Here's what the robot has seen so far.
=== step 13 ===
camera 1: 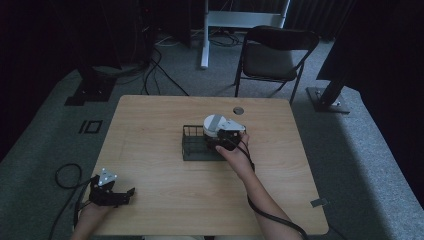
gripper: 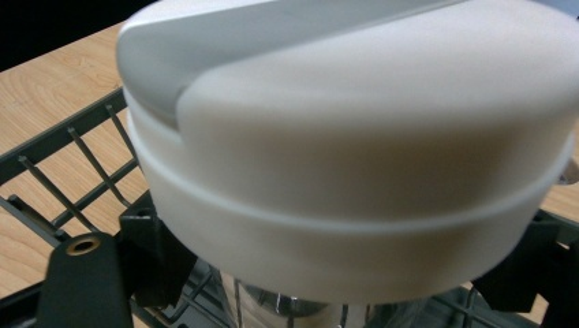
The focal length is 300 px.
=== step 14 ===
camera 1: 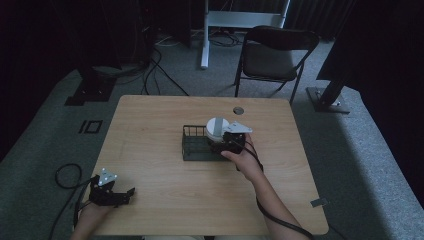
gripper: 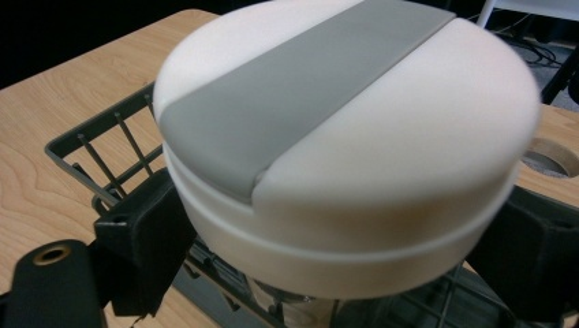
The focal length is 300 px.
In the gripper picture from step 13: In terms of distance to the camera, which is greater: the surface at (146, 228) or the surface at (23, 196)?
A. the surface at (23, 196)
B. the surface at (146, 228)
A
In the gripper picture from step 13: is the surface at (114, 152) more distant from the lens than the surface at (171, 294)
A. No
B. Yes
B
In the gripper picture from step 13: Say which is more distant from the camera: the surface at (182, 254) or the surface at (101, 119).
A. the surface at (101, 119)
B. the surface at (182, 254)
A
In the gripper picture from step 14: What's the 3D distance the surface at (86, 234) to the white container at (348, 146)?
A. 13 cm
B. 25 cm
B
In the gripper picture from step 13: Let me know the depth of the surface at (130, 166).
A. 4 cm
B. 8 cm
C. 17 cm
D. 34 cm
C
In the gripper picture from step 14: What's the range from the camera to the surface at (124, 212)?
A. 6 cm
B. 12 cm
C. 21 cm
A
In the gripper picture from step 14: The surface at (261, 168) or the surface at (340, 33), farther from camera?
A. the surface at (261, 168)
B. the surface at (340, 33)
B
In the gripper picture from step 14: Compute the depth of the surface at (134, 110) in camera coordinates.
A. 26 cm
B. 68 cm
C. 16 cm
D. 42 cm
C
